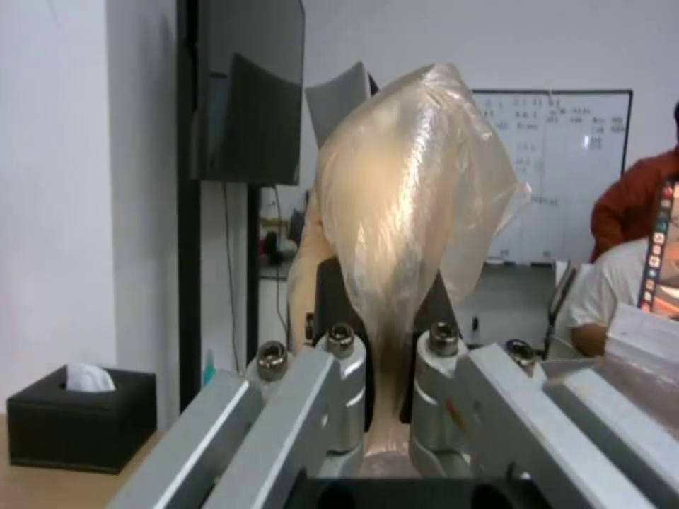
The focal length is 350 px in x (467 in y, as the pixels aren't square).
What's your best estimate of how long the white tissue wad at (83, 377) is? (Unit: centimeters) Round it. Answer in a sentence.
The maximum extent of the white tissue wad at (83, 377) is roughly 9 cm.
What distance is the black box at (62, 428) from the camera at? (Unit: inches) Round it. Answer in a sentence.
Seen from the camera, the black box at (62, 428) lies at a depth of 24 in.
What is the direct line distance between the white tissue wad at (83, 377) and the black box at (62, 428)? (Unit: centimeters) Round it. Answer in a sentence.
A straight line from the white tissue wad at (83, 377) to the black box at (62, 428) would be 8 cm long.
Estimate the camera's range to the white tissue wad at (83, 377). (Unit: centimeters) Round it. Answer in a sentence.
The white tissue wad at (83, 377) is at a depth of 66 cm.
